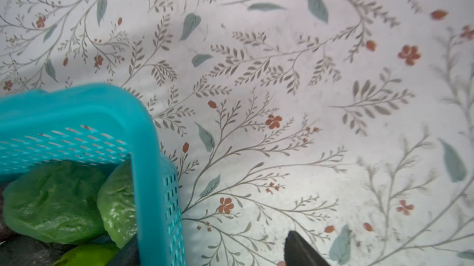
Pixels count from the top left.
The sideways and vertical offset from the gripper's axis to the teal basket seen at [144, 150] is 3.6 centimeters left and 4.6 centimeters up.
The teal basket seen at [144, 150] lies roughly 6.0 centimeters from the fingertips.
